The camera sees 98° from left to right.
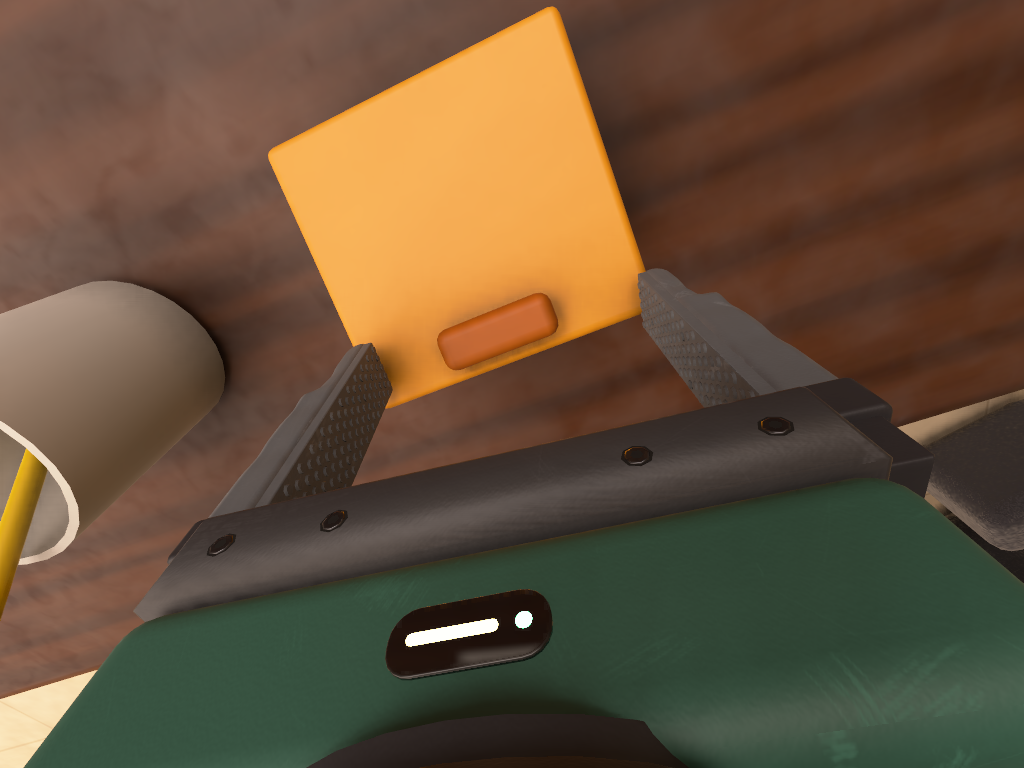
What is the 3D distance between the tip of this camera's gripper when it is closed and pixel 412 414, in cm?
16.2

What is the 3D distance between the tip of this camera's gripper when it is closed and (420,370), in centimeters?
4.3

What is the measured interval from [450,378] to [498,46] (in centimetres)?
13.0

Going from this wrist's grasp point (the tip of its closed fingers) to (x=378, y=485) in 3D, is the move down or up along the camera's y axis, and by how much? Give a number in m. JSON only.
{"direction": "down", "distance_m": 0.038}

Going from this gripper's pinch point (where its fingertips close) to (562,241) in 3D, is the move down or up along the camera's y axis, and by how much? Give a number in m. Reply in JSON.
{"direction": "up", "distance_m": 0.037}

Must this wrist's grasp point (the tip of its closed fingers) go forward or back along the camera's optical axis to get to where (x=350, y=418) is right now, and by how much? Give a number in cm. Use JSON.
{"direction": "back", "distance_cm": 3.4}

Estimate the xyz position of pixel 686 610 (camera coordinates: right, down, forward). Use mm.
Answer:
(18, 23, 46)

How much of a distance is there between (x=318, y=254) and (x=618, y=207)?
127mm

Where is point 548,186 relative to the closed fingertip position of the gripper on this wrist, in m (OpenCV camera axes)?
(0.016, -0.058, -0.010)

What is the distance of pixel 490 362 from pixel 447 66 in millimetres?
116

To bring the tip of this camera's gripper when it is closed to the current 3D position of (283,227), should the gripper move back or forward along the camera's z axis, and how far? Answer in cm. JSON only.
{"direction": "forward", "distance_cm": 7.4}

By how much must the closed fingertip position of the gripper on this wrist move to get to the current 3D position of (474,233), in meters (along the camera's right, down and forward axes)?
(-0.014, -0.041, -0.003)

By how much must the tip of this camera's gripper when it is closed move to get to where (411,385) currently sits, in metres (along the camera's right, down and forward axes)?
(-0.043, 0.021, 0.013)

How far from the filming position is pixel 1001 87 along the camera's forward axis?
23.3cm

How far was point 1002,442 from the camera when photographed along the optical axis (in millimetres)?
1186

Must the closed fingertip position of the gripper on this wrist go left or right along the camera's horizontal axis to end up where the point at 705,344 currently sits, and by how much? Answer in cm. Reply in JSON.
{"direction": "right", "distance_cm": 5.2}

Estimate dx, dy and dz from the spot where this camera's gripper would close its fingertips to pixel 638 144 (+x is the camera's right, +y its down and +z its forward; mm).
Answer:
(71, -110, 57)

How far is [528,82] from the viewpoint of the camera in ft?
0.552

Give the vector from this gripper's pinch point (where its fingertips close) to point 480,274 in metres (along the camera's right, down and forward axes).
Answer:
(-0.011, -0.025, 0.000)

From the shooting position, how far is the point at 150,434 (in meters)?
0.235
